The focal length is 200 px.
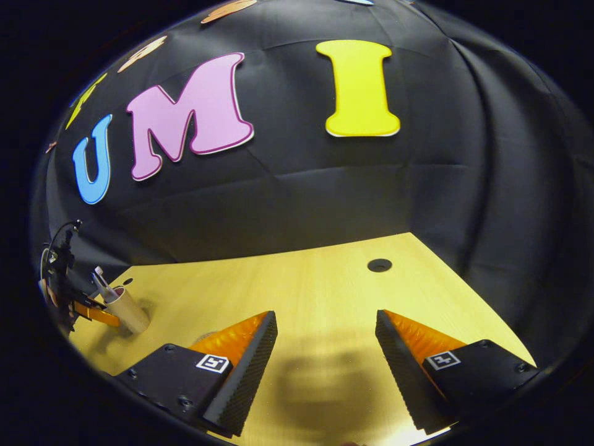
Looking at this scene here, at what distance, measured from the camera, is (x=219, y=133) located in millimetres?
371

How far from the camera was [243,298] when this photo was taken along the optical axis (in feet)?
1.222

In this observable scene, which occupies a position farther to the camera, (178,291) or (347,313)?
(178,291)

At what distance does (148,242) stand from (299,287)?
21.17 inches

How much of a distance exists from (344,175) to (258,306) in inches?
13.94

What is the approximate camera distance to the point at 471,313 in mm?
183

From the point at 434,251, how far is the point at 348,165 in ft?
1.213

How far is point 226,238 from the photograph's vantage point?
1.692 feet

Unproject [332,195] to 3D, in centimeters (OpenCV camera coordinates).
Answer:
(8.0, -7.2, 44.6)

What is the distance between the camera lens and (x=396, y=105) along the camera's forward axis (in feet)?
1.068

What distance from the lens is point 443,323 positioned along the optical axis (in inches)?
7.64

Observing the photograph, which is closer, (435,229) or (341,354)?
(341,354)

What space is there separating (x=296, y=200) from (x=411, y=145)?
306mm

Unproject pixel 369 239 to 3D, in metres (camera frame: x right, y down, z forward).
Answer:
(0.195, 0.050, 0.509)

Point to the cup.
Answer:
[129,310]

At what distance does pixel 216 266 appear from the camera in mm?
536

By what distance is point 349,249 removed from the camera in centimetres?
48.2
